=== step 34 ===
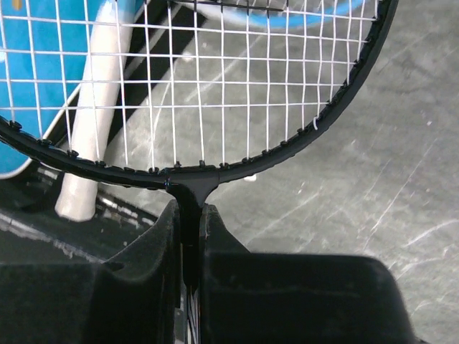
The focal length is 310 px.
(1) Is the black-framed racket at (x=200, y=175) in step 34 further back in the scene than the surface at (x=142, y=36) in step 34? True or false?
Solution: false
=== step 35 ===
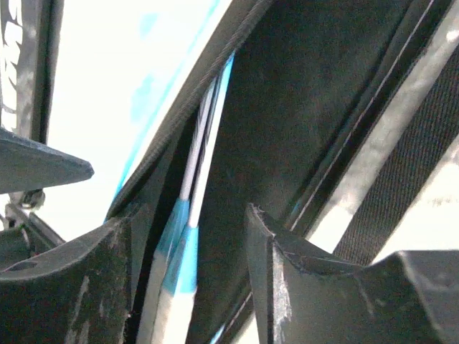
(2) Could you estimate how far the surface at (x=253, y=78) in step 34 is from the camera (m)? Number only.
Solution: 0.234
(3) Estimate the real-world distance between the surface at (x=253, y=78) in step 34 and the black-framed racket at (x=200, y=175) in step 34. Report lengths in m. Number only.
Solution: 0.137
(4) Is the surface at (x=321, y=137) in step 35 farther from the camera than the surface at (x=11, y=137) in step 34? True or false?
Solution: true
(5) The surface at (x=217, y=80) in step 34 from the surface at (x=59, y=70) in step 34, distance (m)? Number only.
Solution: 0.117
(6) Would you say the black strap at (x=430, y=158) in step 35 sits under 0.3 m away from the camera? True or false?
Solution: true
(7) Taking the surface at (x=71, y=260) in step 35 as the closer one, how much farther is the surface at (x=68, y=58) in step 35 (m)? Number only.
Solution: 0.261
